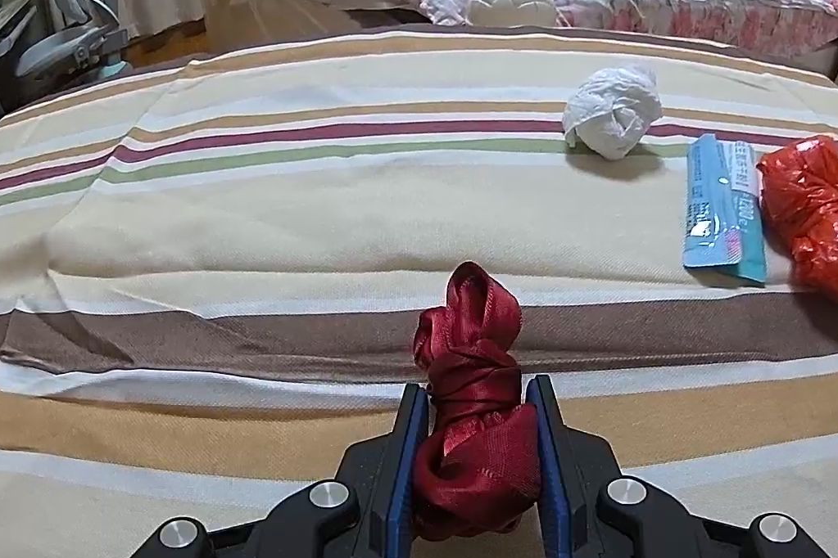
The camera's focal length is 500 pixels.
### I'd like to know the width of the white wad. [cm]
3.7

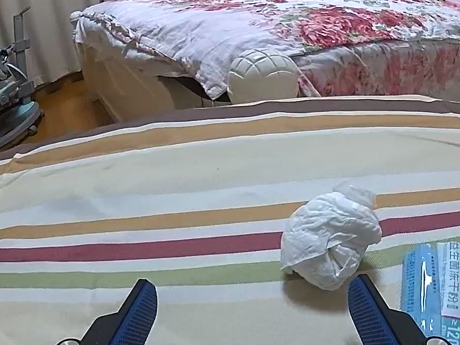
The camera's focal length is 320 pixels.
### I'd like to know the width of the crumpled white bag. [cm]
5.0

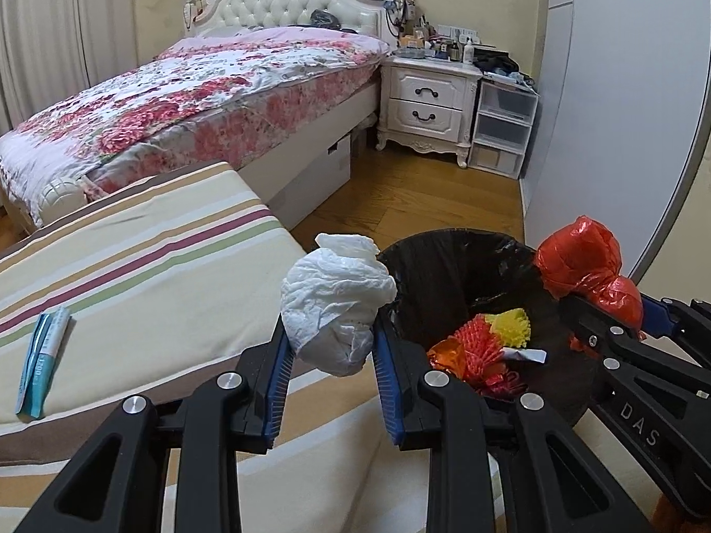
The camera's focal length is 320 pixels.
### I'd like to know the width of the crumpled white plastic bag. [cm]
3.2

